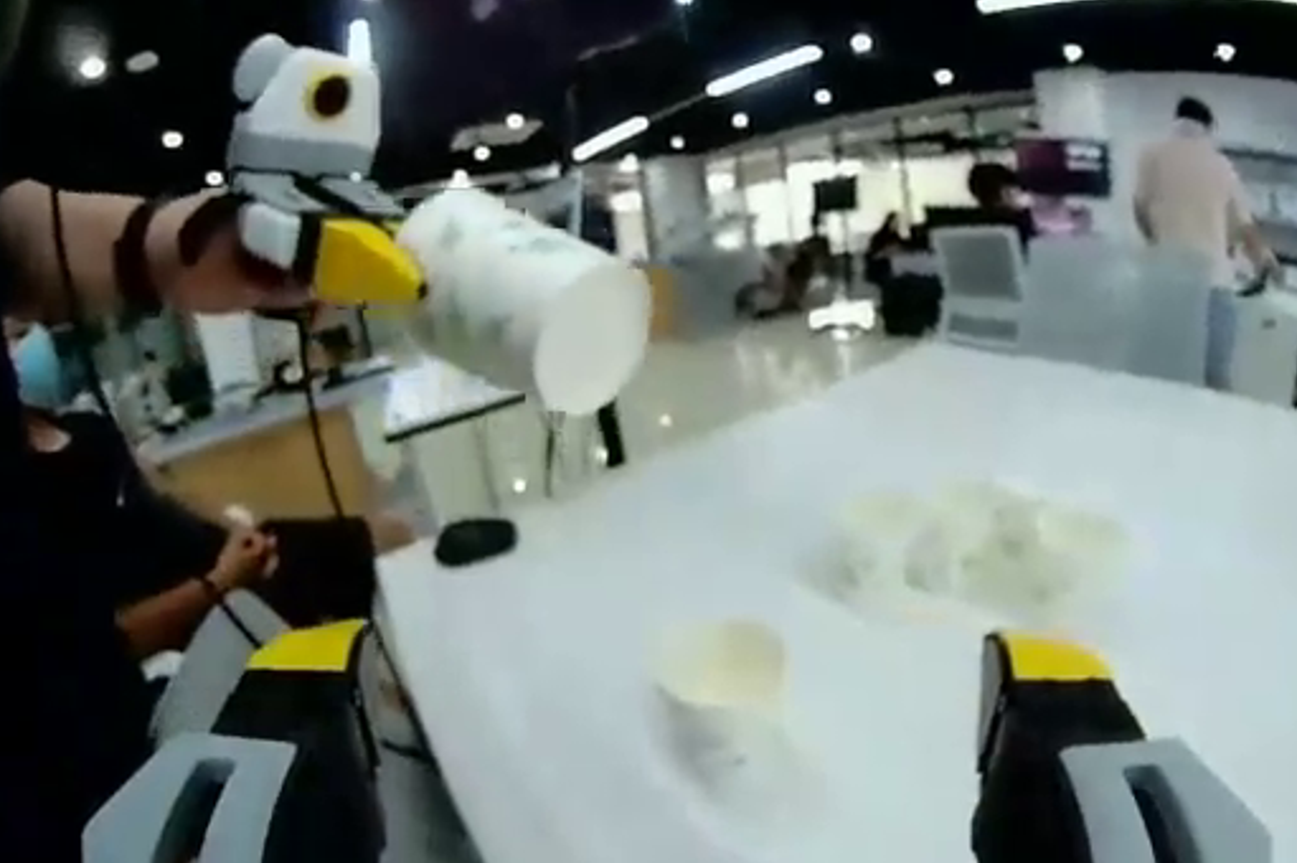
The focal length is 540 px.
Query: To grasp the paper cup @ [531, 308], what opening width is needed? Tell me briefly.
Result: The breadth of the paper cup @ [531, 308] is about 0.051 m.
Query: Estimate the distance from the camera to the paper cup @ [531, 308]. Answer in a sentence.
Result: The paper cup @ [531, 308] appears at a camera distance of 0.148 m.
